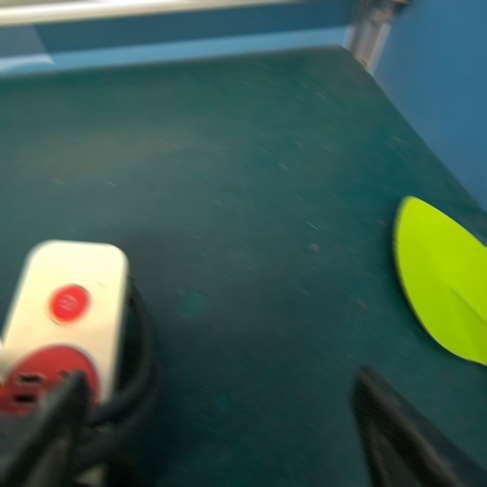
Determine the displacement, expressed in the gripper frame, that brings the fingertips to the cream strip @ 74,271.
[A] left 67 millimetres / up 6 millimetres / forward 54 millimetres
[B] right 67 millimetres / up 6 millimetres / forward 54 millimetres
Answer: [A]
